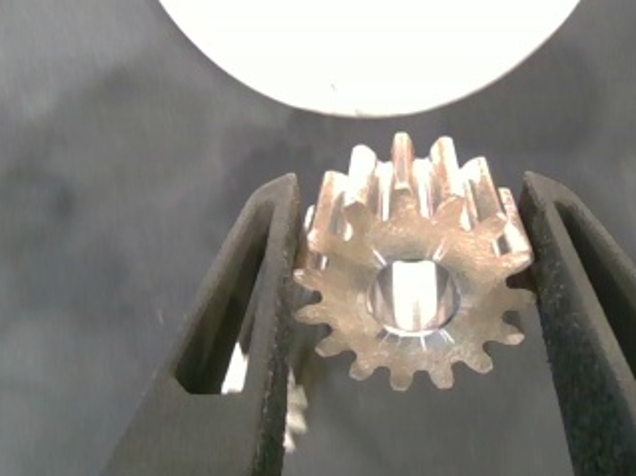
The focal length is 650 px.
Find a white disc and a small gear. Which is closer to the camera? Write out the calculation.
White disc: pixel (375, 32), depth ≈ 18.9 cm
Small gear: pixel (415, 251), depth ≈ 10.4 cm
Comparison: 10.4 < 18.9
Closer to the camera: small gear
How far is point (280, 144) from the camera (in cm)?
21.0
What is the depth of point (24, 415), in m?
0.262
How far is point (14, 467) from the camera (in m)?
0.273
